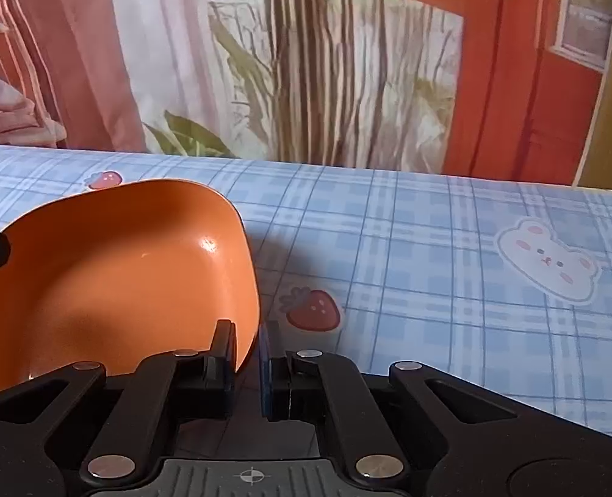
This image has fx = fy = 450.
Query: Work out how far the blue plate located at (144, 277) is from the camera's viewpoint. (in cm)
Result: blue plate not visible
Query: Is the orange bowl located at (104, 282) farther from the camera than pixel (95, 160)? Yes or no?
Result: no
